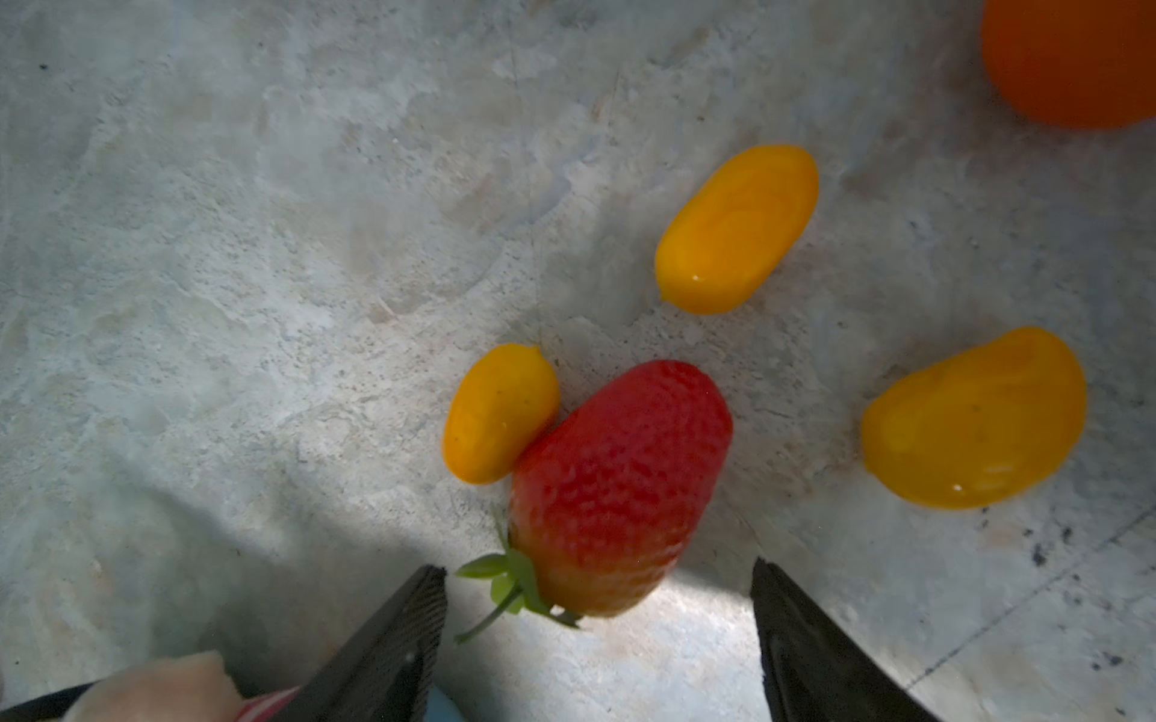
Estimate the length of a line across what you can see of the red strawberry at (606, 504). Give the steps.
Physical size ≈ 4.0 cm
Edge pixels: (519, 458), (684, 546)
Size in the image = √((684 - 519)² + (546 - 458)²) = 187 px
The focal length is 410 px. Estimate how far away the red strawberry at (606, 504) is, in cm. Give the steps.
Depth = focal length · physical size / size in the image = 410 · 4.0 / 187 = 8.8 cm
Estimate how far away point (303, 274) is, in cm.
12.8
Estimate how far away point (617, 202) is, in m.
0.10
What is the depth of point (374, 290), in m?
0.12
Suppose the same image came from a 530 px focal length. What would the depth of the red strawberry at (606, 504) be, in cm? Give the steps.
Depth = focal length · physical size / size in the image = 530 · 4.0 / 187 = 11.3 cm
